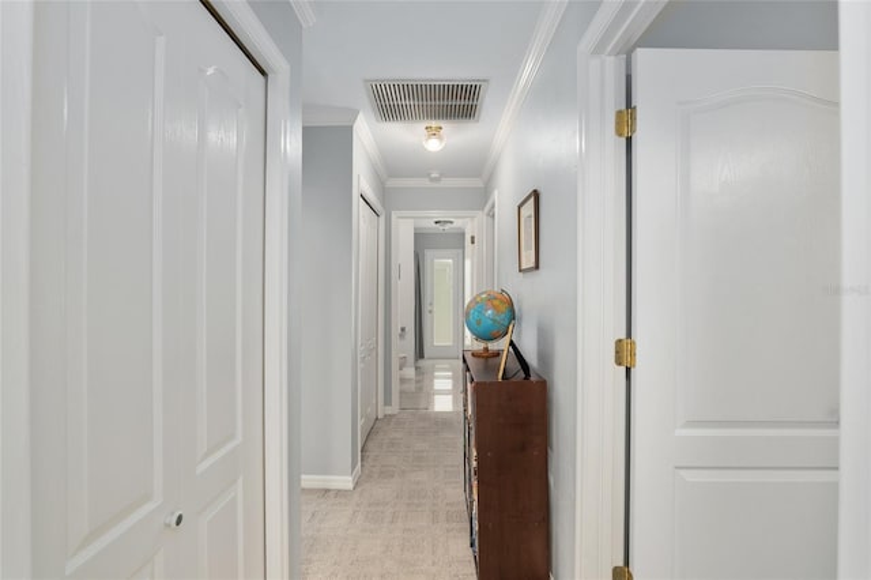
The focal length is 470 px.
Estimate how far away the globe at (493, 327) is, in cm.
233.2
